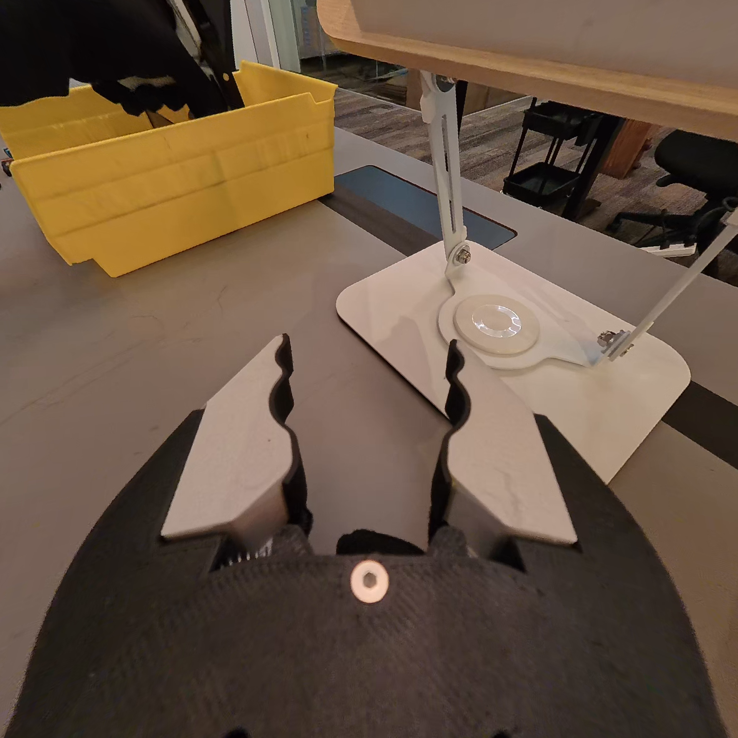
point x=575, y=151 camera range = 223.1 cm
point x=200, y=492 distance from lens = 6.7 cm
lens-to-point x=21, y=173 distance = 21.5 cm
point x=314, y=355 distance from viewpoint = 23.4 cm
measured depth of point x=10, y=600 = 14.6 cm
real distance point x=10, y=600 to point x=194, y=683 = 19.3 cm
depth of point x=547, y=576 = 5.4 cm
